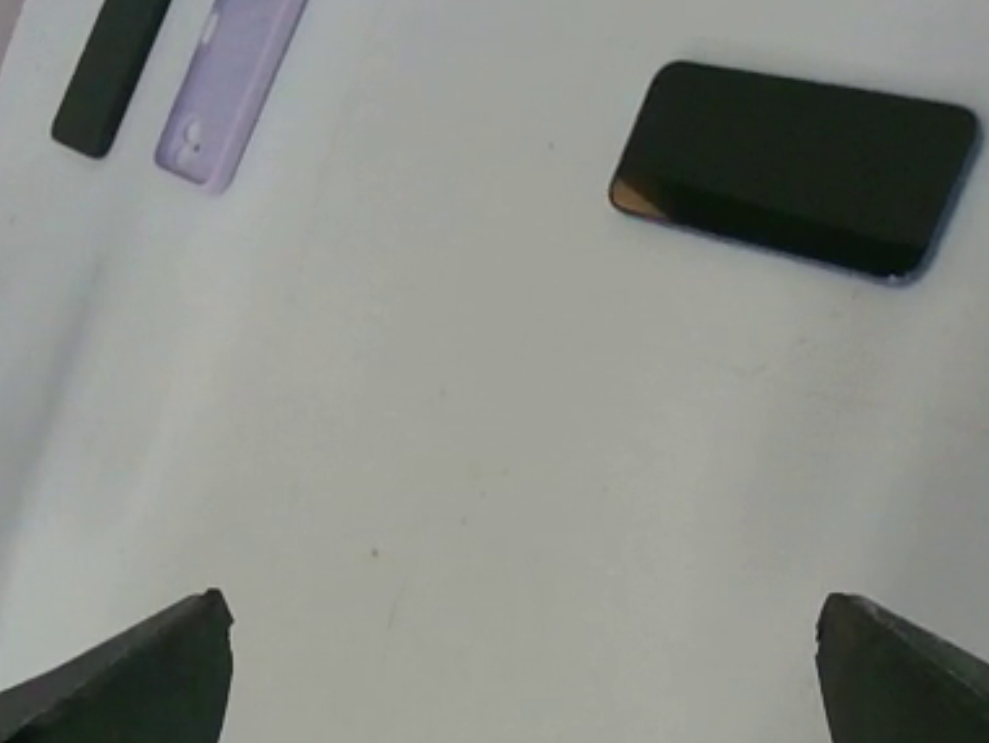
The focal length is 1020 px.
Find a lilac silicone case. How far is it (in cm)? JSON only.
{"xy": [252, 19], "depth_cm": 62.7}
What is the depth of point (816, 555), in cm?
38.5
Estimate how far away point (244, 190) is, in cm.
61.7
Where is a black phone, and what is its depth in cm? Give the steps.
Position in the image: (827, 174)
Edges: (773, 249), (816, 83)
Apparent size = √((816 − 773)² + (249 − 83)²) = 171 px
Physical size ≈ 6.9 cm
Distance = focal length × physical size / apparent size = 1020 × 6.9 / 171 = 41.2 cm
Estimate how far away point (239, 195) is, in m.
0.618
